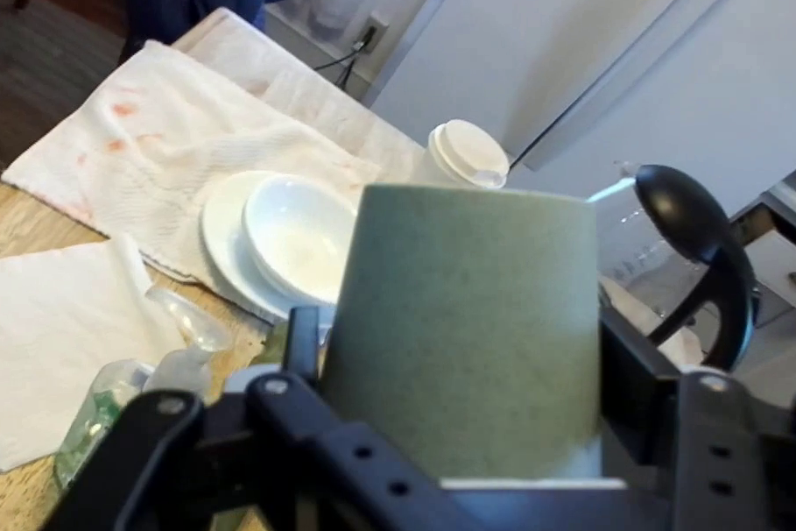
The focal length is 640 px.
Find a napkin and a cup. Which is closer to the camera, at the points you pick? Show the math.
Napkin: at (20, 321), depth: about 42.3 cm
Cup: at (460, 369), depth: about 12.7 cm
Comparison: 12.7 < 42.3
Answer: cup
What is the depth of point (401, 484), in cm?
8.8
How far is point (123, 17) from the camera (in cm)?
152.7
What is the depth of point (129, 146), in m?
0.562
